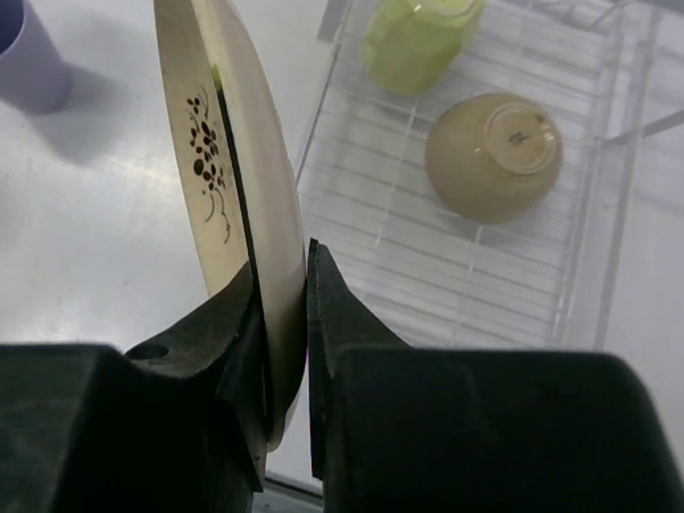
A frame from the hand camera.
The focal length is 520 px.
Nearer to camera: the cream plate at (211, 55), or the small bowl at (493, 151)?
the cream plate

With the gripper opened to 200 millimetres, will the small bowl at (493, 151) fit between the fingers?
yes

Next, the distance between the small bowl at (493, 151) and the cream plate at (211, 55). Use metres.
0.337 metres

